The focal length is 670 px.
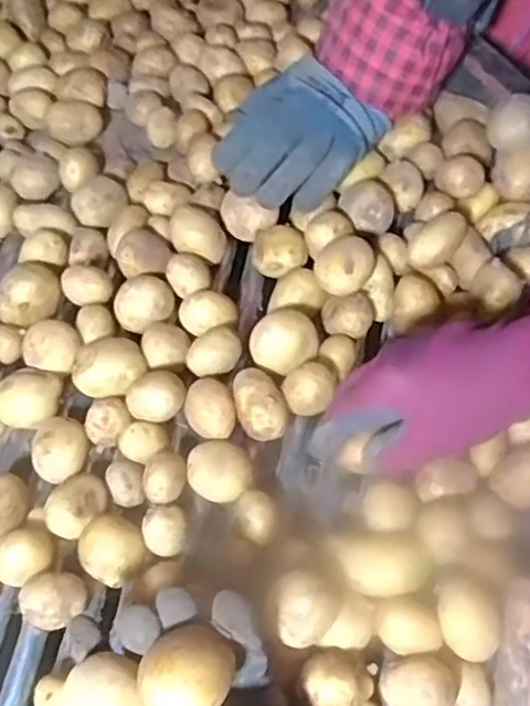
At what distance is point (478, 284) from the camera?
0.514m

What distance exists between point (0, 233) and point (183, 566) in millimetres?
343

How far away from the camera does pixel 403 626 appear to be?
410 millimetres

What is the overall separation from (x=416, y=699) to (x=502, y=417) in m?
0.175

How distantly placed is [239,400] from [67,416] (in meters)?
0.137

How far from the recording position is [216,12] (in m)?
0.717

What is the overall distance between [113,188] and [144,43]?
0.193 m

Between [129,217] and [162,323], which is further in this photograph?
[129,217]

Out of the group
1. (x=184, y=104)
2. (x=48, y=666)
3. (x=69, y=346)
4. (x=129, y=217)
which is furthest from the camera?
(x=184, y=104)

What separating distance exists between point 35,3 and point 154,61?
0.146m

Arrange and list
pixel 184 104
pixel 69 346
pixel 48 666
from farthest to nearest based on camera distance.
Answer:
pixel 184 104 > pixel 69 346 > pixel 48 666

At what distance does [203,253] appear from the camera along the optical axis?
1.853 ft

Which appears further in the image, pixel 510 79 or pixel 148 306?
pixel 510 79

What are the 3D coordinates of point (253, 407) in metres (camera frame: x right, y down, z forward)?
(-0.009, 0.041, 0.477)

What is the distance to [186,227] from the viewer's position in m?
0.561

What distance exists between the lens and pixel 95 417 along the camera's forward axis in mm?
481

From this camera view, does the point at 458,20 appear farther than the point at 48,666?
Yes

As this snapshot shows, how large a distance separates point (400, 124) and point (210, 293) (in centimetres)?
23.9

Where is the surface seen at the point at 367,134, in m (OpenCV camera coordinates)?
(0.084, -0.177, 0.594)

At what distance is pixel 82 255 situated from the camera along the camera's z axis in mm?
567

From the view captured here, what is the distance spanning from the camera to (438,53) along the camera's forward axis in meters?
0.568

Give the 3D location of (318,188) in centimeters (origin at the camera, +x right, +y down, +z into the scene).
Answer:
(4.3, -13.1, 58.0)

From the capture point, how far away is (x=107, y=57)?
26.78 inches
